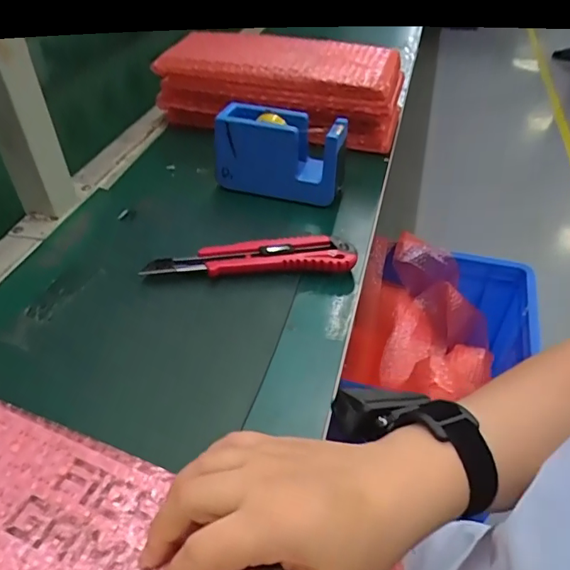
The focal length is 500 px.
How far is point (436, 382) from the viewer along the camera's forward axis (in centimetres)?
77.8

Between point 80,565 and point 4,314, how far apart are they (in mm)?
213

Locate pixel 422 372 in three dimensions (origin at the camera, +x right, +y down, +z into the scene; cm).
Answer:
(22.0, 13.9, 80.3)

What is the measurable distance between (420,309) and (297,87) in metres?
0.64

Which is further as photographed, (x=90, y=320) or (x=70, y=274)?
(x=70, y=274)

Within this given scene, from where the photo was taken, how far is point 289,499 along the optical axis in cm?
24.1

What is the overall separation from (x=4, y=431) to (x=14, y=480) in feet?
0.12

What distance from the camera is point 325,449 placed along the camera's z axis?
283 mm

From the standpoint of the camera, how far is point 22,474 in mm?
300

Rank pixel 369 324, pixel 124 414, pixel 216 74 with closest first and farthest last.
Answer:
pixel 124 414 → pixel 216 74 → pixel 369 324

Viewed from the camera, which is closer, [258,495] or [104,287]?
[258,495]

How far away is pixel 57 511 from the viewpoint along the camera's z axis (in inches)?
11.16

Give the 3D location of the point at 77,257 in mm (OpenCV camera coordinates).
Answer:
(-191, -26, 463)

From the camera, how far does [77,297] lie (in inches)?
16.32

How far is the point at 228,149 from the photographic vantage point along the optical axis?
1.678 ft

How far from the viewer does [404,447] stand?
27.6 centimetres

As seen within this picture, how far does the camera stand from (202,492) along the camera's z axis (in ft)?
0.81

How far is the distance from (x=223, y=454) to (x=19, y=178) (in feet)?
1.16

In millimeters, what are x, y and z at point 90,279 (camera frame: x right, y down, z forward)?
(-170, -5, 440)

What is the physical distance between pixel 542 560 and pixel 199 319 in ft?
0.96

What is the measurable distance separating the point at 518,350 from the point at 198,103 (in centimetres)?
78.2

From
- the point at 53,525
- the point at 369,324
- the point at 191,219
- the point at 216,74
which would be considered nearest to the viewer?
the point at 53,525

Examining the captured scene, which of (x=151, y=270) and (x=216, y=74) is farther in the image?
(x=216, y=74)
